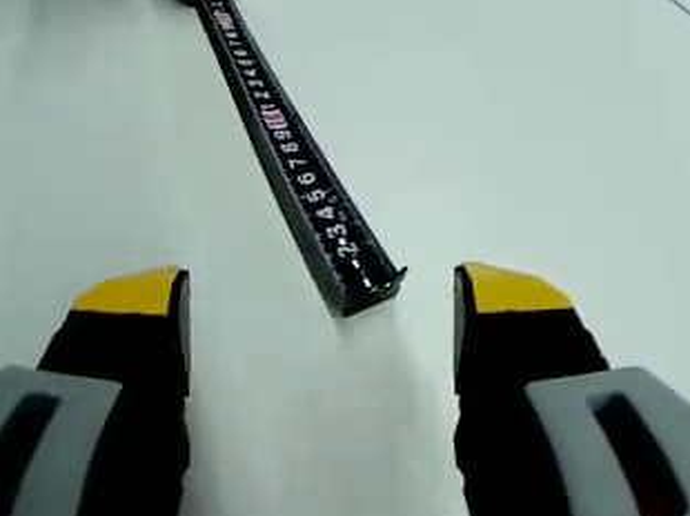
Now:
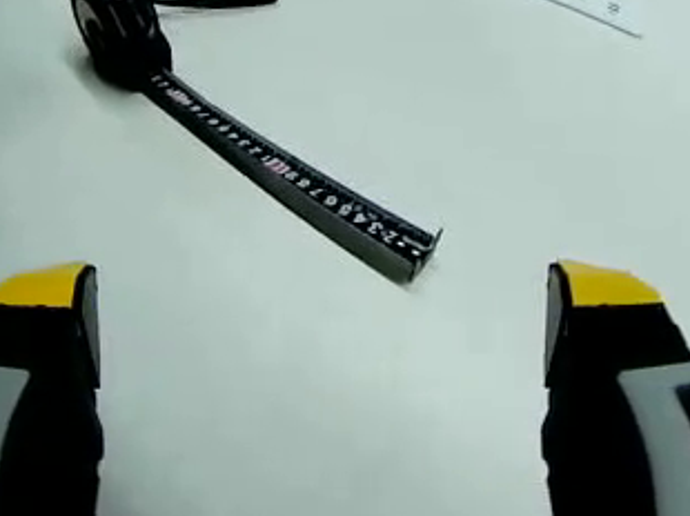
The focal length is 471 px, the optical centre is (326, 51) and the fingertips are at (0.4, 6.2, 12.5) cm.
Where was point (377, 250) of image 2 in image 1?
[322, 258]
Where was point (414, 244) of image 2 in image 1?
[370, 273]
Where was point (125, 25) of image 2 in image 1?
out of view
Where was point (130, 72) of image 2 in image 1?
out of view
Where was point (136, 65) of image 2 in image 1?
out of view
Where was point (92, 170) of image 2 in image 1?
[111, 72]
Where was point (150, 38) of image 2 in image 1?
out of view
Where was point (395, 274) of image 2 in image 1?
[329, 298]
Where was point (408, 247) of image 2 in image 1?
[361, 273]
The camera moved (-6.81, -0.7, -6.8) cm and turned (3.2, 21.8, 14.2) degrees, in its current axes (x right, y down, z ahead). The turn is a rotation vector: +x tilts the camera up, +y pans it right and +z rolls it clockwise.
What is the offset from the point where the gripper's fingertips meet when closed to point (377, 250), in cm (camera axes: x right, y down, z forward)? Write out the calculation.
Same point in image 1: (322, 258)
Lens distortion: large, but it has little effect on this depth
With the camera's turn undone = (322, 258) rotated by (-3.2, -21.8, -14.2) degrees = (194, 321)
Shift in x = 194 − 377 = -183 px
Pixels from centre = 194 − 326 = -132 px
Depth = (focal length × move right − pixels from centre × move ahead) / shift = (471 × (-6.81) − (-132) × (-6.8)) / (-183) = (-3207.51 − 897.6) / (-183) = -4105.11 / (-183) = 22.4 cm
Right of the camera ≈ 2.6 cm
Down from the camera ≈ 10.2 cm
Offset = (right, down, depth) − fingertips = (2.6, 10.2, 22.4) − (0.4, 6.2, 12.5) = (2.2, 4.0, 9.9) cm
Between the fingers? no
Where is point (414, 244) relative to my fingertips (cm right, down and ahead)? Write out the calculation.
Same point in image 1: (370, 273)
Lens distortion: large, but it has little effect on this depth
With the camera's turn undone = (370, 273) rotated by (-3.2, -21.8, -14.2) degrees = (248, 314)
Shift in x = 248 − 414 = -166 px
Pixels from centre = 248 − 326 = -78 px
Depth = (focal length × move right − pixels from centre × move ahead) / shift = (471 × (-6.81) − (-78) × (-6.8)) / (-166) = (-3207.51 − 530.4) / (-166) = -3737.91 / (-166) = 22.5 cm
Right of the camera ≈ 4.6 cm
Down from the camera ≈ 10.0 cm
Offset = (right, down, depth) − fingertips = (4.6, 10.0, 22.5) − (0.4, 6.2, 12.5) = (4.2, 3.8, 10.0) cm
Between the fingers? no
